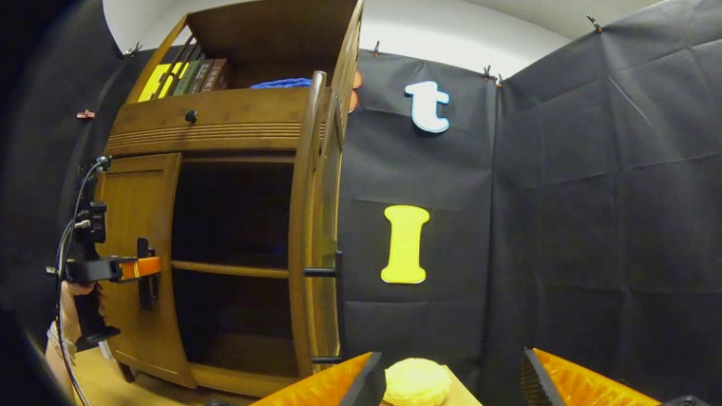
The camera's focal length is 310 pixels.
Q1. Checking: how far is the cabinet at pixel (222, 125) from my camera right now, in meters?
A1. 0.525 m

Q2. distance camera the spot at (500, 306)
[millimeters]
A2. 992 mm

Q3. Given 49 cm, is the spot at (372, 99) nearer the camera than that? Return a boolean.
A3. false

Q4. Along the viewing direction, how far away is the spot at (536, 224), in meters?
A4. 0.889 m

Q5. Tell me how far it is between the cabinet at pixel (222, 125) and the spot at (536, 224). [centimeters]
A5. 95.7 cm

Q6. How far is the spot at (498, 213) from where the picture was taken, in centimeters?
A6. 110.5 cm

